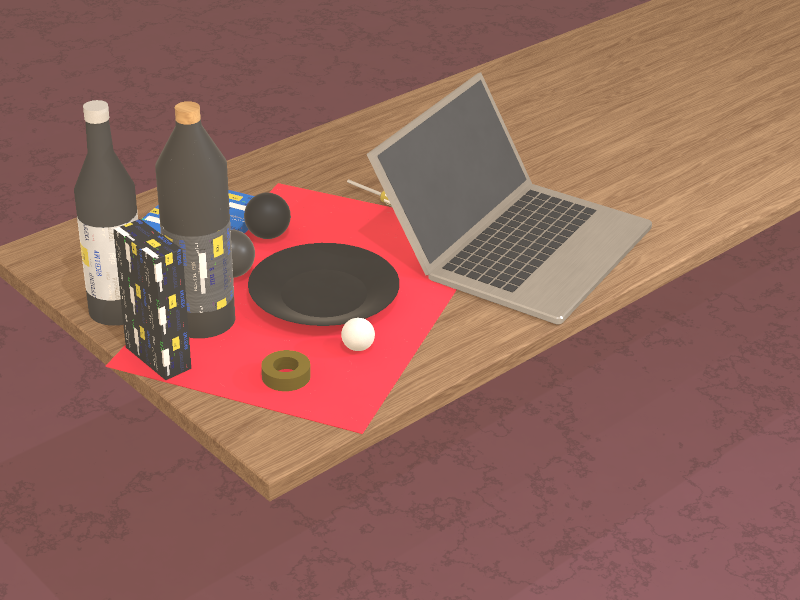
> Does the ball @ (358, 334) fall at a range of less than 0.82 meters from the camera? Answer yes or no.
No
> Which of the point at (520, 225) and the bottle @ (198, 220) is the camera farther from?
point at (520, 225)
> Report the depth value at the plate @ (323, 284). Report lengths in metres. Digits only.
2.01
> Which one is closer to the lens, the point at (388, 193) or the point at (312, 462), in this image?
point at (312, 462)
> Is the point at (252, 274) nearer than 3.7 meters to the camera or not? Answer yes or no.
Yes
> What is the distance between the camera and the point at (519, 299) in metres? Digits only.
1.97
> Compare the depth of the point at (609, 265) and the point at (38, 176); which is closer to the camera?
point at (609, 265)
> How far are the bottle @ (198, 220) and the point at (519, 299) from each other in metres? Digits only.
0.45
